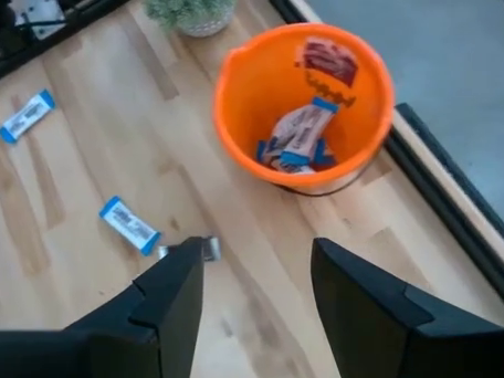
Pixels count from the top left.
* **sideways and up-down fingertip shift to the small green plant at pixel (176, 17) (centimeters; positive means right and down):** [-8.3, -10.9]
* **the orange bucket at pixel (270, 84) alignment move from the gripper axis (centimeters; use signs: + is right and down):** [3.3, -3.0]
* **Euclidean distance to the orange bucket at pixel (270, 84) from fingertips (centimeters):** 34.3
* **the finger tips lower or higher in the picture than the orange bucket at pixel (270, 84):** lower
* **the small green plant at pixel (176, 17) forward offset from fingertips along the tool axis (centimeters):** 41.7
